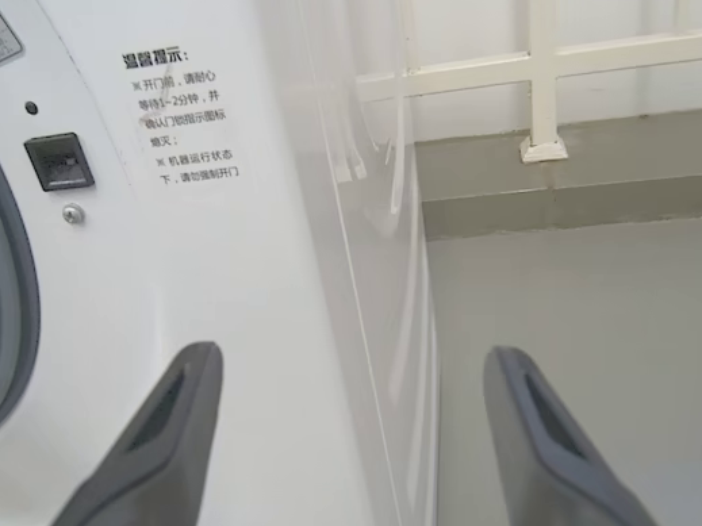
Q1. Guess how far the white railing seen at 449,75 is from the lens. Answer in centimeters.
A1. 95.4

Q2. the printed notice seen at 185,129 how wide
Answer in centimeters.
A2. 3.2

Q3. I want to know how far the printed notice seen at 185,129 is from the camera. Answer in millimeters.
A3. 215

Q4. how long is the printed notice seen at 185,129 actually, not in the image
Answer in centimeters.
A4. 4.6

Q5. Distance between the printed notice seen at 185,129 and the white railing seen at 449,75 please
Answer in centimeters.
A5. 80.3

